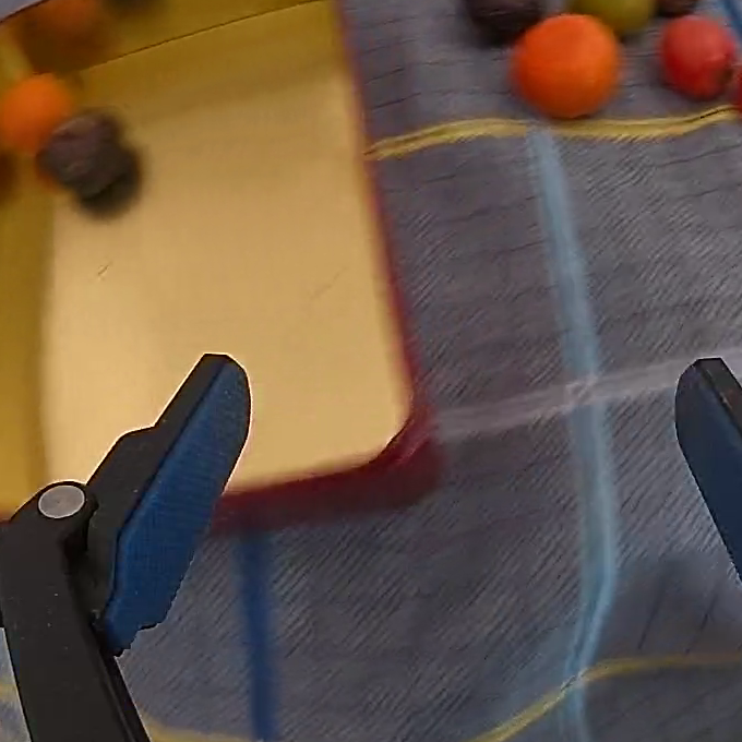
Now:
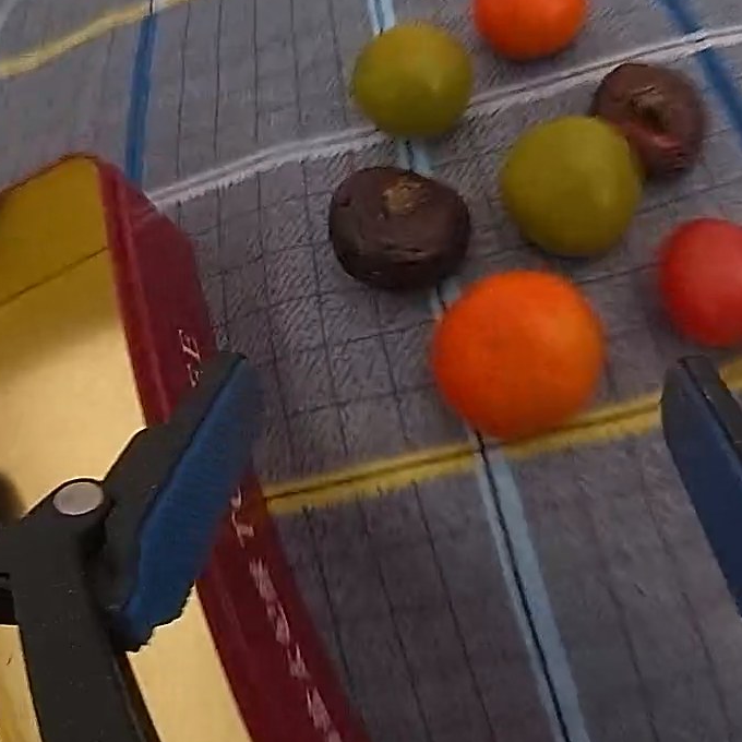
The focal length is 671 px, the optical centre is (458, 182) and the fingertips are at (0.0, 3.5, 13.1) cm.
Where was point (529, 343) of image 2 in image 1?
[577, 42]
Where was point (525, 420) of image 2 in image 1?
[567, 101]
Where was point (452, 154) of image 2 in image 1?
out of view
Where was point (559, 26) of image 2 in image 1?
out of view
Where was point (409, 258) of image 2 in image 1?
[504, 10]
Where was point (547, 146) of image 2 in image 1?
out of view
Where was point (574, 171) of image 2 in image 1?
out of view
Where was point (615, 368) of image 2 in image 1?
[626, 101]
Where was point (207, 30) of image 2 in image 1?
out of view
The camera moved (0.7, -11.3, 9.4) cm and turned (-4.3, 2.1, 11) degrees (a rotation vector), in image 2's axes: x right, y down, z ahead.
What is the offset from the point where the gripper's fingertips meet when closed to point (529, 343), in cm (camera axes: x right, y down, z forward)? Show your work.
Same point in image 1: (577, 42)
Lens distortion: small
Corrected for the turn = (577, 42) rotated by (4.3, -2.1, -11) degrees = (520, -29)
Shift in y = -29 − 343 = -372 px
Pixels from centre = -29 − 182 = -211 px
Depth = (focal length × move down − pixels from centre × move ahead) ÷ shift = (671 × (-11.3) − (-211) × 9.4) ÷ (-372) = (-7582.3 − (-1983.4)) ÷ (-372) = -5598.9 ÷ (-372) = 15.1 cm
Right of the camera = (x − centre x) × depth ÷ focal length = (529 − 458) × 15.1 ÷ 671 = 1.6 cm
Down from the camera = (y − centre y) × depth ÷ focal length = (343 − 182) × 15.1 ÷ 671 = 3.6 cm
From the fingertips = (right, down, depth) − fingertips = (1.6, 3.6, 15.1) − (0.0, 3.5, 13.1) = (1.6, 0.1, 2.0) cm
Would closing now pinch that exact spot? no
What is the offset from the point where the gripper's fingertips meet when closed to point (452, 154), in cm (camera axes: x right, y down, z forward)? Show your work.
Same point in image 1: out of view, so can't triangulate
Depth by eye ≈ 21.2 cm
Right of the camera = (x − centre x) × depth ÷ focal length = (452 − 458) × 21.2 ÷ 671 = -0.2 cm
Down from the camera = (y − centre y) × depth ÷ focal length = (154 − 182) × 21.2 ÷ 671 = -0.9 cm
From the fingertips = (right, down, depth) − fingertips = (-0.2, -0.9, 21.2) − (0.0, 3.5, 13.1) = (-0.2, -4.4, 8.1) cm
Would closing now pinch that exact spot? no
